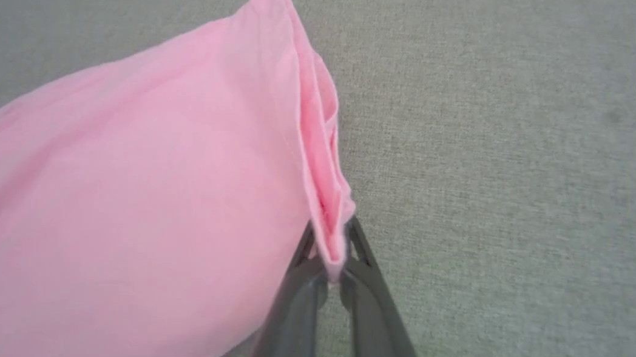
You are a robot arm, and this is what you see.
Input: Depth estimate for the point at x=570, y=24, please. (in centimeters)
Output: ~16.5 centimetres
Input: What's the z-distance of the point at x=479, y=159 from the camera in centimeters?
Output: ~13.7 centimetres
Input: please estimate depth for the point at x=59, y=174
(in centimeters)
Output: ~14.7 centimetres
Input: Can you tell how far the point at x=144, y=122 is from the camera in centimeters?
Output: ~15.7 centimetres
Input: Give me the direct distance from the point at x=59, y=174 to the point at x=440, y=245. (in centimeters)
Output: ~18.4 centimetres
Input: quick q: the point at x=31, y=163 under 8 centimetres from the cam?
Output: No
